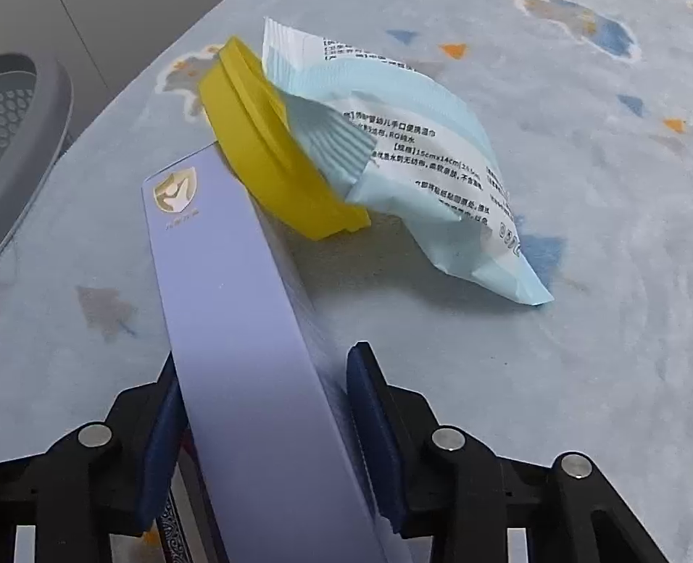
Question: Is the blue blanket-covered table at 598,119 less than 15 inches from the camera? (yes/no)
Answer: yes

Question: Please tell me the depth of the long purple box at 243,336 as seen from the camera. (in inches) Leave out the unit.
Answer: 3.9

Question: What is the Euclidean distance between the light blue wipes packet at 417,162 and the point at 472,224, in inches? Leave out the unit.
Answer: 0.9

